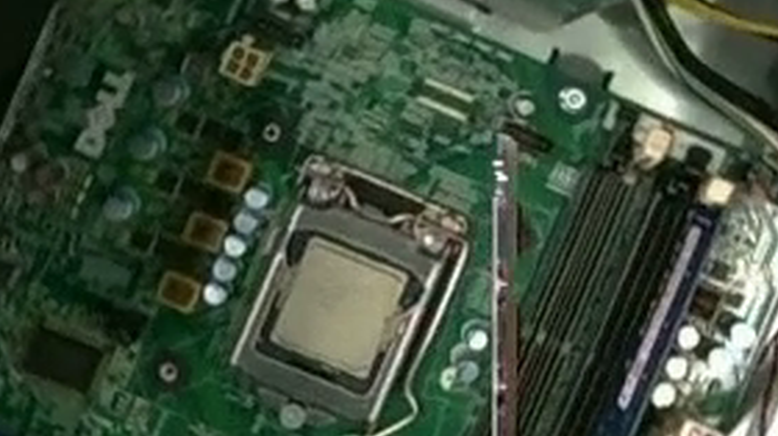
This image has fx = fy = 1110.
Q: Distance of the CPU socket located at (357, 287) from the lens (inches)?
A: Roughly 12.4 inches from the viewpoint.
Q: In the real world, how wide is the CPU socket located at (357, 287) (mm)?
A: Looks like 50 millimeters.
